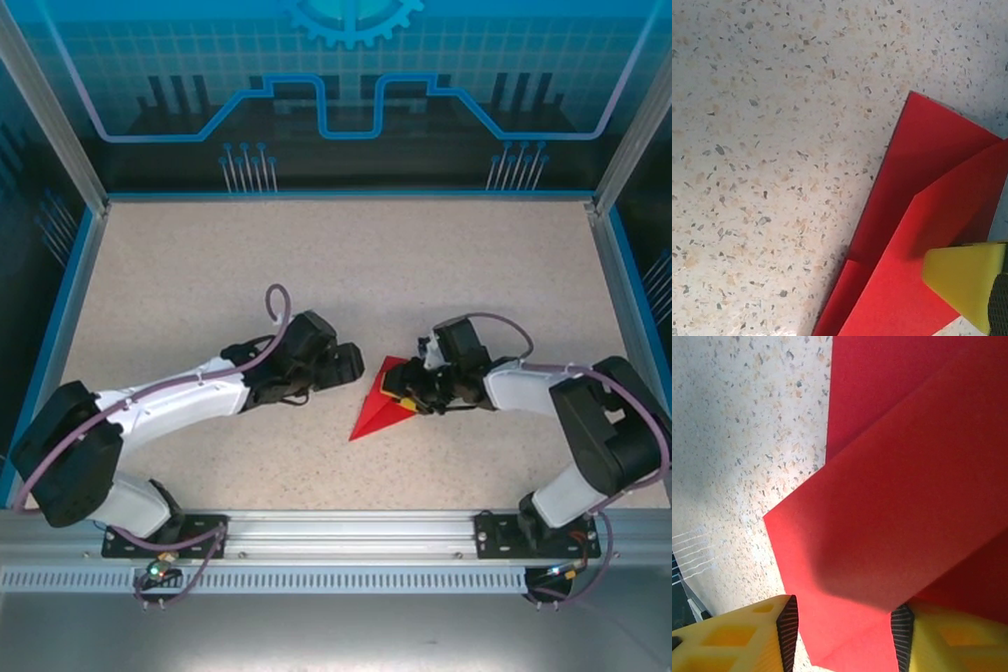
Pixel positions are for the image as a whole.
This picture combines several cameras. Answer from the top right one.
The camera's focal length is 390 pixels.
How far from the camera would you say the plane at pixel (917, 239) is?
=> 8.1 in.
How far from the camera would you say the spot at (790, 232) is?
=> 7.4 in.
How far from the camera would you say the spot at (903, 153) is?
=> 8.6 in.
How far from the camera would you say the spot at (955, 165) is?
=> 9.3 in.
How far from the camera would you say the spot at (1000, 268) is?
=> 6.3 in.
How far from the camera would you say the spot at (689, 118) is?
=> 6.3 in.
